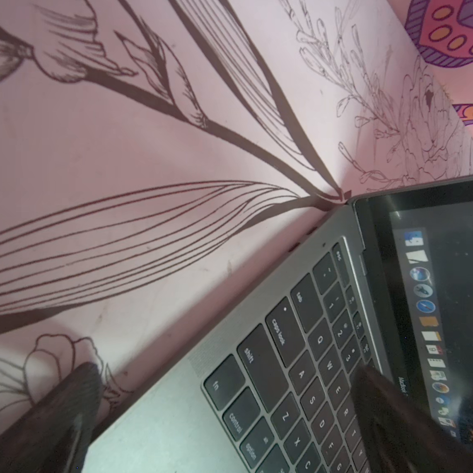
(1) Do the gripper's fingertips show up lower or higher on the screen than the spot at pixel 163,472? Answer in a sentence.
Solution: In the picture, the gripper's fingertips appear higher than the spot at pixel 163,472.
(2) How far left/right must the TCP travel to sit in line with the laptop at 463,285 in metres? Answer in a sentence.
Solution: Measured left/right from the fingertips, the laptop at 463,285 sits 0.128 meters to the right.
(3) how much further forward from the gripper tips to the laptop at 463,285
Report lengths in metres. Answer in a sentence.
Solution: Projected onto the approach axis, the distance from the fingertips to the laptop at 463,285 comes to 0.058 meters.
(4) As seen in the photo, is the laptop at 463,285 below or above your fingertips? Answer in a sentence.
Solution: The laptop at 463,285 appears above the fingertips in the photo.
